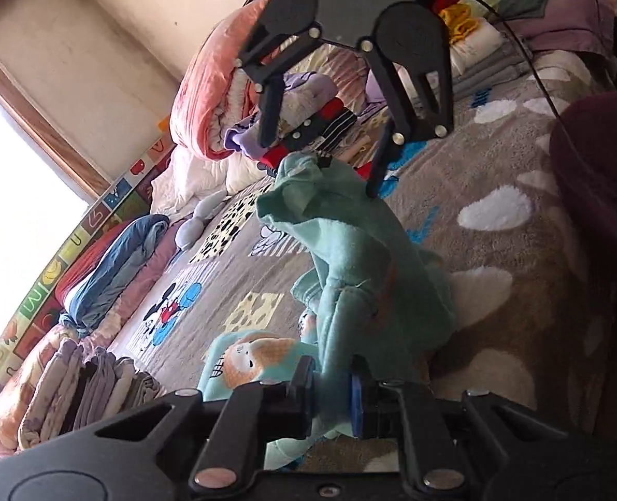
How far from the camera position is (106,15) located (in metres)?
1.748

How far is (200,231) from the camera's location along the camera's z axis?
128.2 centimetres

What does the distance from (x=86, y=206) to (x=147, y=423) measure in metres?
2.049

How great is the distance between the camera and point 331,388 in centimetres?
12.1

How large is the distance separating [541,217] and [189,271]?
3.018ft

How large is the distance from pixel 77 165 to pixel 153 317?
1.176 m

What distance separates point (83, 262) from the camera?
1548mm

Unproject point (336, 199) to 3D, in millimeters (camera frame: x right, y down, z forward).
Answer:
(16, -30, 225)

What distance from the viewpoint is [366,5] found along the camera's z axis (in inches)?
7.83

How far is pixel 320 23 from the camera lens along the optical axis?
0.218 m

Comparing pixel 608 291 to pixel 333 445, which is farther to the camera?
pixel 608 291

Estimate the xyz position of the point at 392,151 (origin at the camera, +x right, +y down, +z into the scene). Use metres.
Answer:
(0.052, -0.063, 0.235)

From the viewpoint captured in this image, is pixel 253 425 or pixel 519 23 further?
pixel 519 23

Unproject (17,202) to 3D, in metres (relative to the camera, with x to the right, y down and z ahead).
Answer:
(-1.487, -0.271, 1.551)

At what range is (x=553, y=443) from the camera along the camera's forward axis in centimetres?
5.6

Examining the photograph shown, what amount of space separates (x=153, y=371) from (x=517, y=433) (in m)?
0.768

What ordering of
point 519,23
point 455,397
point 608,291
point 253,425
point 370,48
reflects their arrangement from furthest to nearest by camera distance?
1. point 519,23
2. point 608,291
3. point 455,397
4. point 370,48
5. point 253,425

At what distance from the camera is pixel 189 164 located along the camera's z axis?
1.491 meters

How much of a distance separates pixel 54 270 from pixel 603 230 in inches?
76.30

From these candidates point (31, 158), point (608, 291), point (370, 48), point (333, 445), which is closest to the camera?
point (370, 48)

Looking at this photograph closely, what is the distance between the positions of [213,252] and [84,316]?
694mm

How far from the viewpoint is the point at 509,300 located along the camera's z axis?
28.9cm

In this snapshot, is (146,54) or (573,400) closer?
(573,400)
